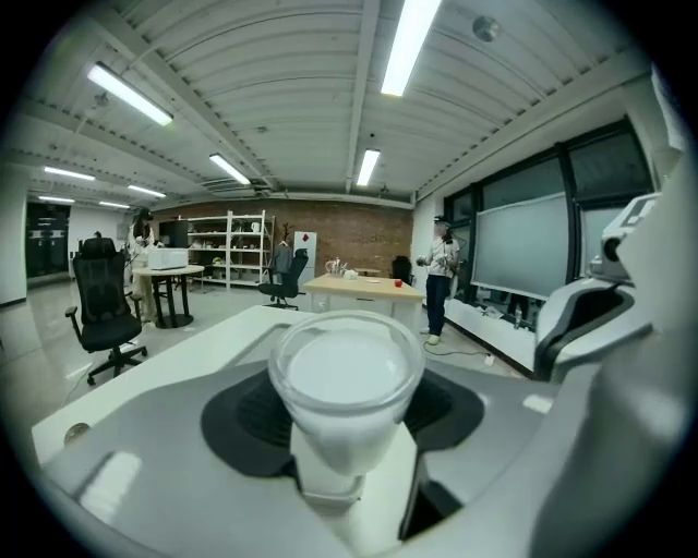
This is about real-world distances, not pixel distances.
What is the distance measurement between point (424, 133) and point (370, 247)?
255.6 centimetres

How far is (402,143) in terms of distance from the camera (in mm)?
1828

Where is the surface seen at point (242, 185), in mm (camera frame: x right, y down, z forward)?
(-2389, -2073, 3036)

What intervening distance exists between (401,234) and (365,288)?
3.024 meters

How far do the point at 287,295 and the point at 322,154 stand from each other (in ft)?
7.441

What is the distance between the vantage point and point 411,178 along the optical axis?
9.156ft

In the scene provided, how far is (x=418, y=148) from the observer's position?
1.877 meters

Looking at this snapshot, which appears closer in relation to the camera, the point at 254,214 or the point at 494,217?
the point at 494,217

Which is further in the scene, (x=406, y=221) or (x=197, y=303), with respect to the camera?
(x=406, y=221)

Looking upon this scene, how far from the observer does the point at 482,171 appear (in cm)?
170.8

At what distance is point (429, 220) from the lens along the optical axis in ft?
10.081

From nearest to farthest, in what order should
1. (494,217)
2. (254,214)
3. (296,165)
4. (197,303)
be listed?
(494,217) → (197,303) → (296,165) → (254,214)

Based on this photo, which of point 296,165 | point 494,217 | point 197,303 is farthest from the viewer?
point 296,165

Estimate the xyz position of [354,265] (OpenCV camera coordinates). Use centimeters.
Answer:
(13.8, -29.3, 384.0)

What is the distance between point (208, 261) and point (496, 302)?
5.712 m

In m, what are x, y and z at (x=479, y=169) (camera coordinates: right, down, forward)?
(1.813, -1.515, 1.687)

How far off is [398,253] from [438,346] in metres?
2.616

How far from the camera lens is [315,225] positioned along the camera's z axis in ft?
12.046

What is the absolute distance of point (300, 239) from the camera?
3151 millimetres

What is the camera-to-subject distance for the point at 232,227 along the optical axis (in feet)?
11.311

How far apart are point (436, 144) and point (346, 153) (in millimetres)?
1331

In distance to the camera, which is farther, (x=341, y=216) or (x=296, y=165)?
(x=341, y=216)

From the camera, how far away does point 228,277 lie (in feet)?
10.863
